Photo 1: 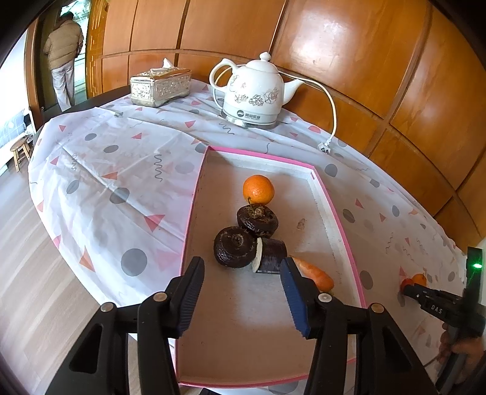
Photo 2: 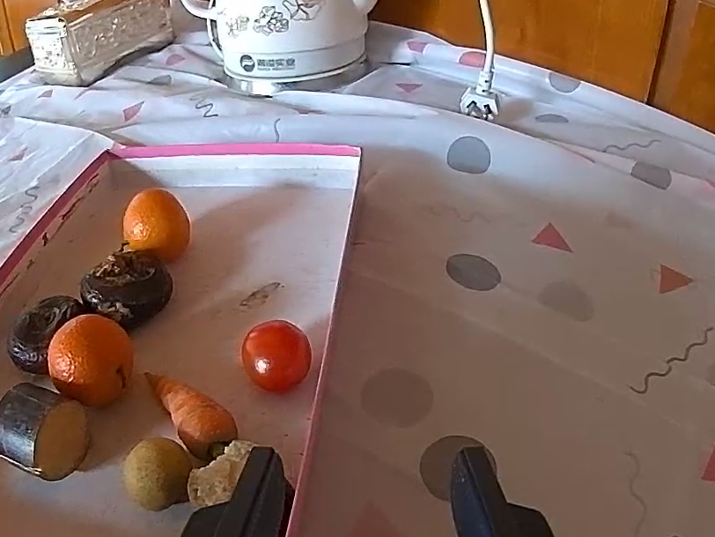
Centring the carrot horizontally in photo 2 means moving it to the right.
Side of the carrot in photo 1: right.
